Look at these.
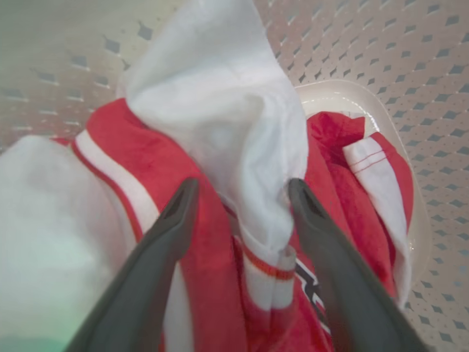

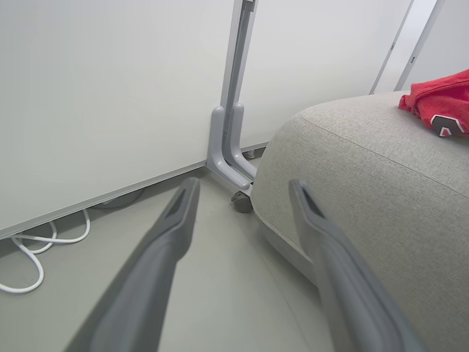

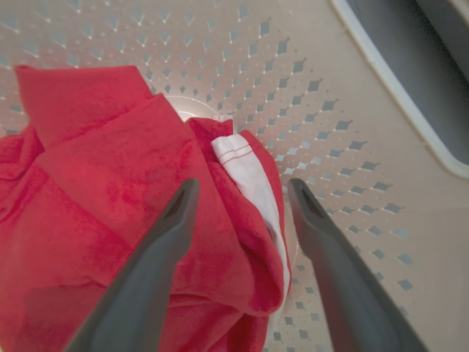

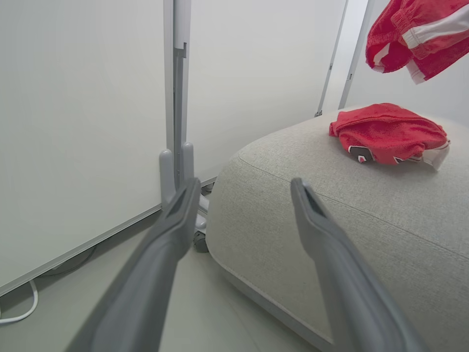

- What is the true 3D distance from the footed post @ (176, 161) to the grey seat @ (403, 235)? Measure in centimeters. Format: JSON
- {"estimate_cm": 58.6}
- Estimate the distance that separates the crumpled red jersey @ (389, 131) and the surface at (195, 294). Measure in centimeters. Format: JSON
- {"estimate_cm": 51.6}
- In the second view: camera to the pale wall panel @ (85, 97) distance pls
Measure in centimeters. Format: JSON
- {"estimate_cm": 41.6}
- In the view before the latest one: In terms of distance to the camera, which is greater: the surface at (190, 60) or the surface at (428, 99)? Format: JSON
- {"estimate": "surface at (428, 99)"}
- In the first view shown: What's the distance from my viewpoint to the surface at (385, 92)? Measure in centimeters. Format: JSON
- {"estimate_cm": 16.2}
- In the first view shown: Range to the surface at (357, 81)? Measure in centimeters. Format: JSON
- {"estimate_cm": 16.7}
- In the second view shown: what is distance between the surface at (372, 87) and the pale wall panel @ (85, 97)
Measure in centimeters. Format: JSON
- {"estimate_cm": 145.1}
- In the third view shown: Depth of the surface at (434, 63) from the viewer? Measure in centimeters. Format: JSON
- {"estimate_cm": 27.2}
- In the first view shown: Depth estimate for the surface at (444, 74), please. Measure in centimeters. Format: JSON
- {"estimate_cm": 12.5}
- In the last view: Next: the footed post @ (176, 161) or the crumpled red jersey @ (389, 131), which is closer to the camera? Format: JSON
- {"estimate": "crumpled red jersey"}
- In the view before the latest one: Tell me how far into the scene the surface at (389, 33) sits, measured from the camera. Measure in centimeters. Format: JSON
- {"estimate_cm": 28.6}
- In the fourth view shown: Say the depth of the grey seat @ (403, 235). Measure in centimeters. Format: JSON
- {"estimate_cm": 27.8}
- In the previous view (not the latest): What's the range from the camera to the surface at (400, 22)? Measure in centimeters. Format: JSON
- {"estimate_cm": 27.9}
